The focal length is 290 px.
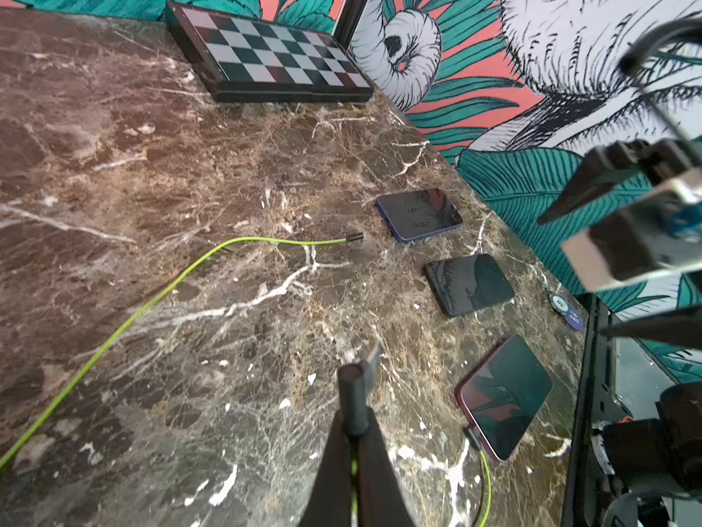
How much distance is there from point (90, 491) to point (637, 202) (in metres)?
0.33

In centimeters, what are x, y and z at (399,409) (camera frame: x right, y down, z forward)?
(4.4, 12.3, 27.0)

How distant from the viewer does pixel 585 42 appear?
43.7 centimetres

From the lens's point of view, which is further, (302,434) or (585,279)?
(302,434)

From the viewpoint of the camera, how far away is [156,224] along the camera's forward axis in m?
0.25

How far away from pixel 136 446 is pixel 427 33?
71.6 centimetres

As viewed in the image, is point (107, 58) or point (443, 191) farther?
point (443, 191)

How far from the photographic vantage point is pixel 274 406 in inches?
8.88

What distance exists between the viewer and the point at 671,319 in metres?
0.19

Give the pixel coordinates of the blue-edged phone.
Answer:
(419, 214)

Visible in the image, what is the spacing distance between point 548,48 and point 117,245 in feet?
2.10

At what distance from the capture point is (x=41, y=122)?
9.81 inches

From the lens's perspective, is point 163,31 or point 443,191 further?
point 443,191

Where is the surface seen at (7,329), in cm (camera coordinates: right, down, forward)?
(-20.6, 3.7, 18.0)

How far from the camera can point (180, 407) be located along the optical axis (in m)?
0.20

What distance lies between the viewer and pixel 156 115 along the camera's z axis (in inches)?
12.09

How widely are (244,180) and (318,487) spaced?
0.30 m

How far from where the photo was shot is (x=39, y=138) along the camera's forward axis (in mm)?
243
